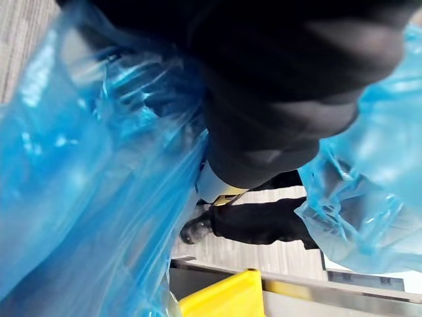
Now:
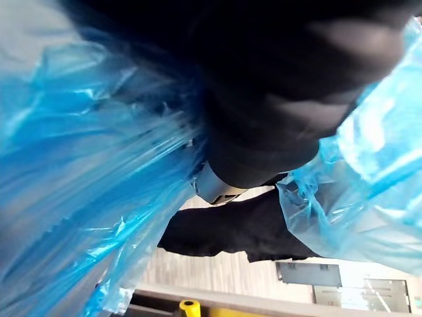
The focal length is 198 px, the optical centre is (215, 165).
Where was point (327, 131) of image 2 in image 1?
on the gripper
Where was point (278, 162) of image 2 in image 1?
on the gripper
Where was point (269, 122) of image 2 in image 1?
on the gripper
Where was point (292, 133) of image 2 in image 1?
on the gripper
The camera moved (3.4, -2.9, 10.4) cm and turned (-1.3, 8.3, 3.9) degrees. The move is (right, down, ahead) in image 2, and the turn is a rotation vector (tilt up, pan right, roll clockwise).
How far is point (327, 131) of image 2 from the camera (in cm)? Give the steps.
Same point in image 1: it moves with the camera, so can't triangulate
Estimated depth ≈ 7.0 cm
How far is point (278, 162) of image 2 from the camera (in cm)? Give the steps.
Same point in image 1: it moves with the camera, so can't triangulate
Estimated depth ≈ 8.6 cm
